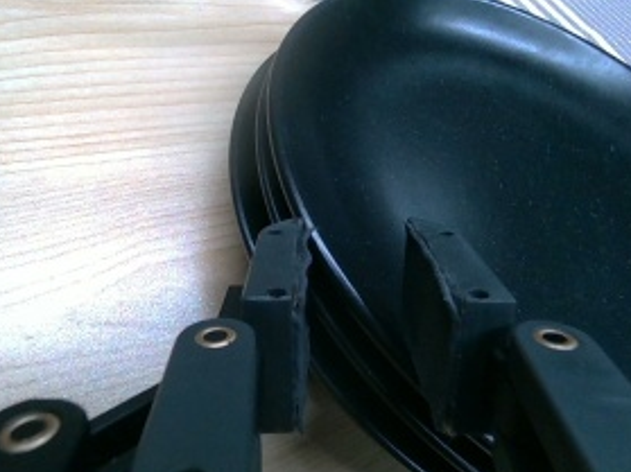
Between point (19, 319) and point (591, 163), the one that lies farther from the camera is point (591, 163).
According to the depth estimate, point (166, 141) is 0.17 m from the camera.
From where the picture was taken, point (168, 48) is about 0.20 m away.
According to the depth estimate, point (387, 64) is 0.19 m from the camera.
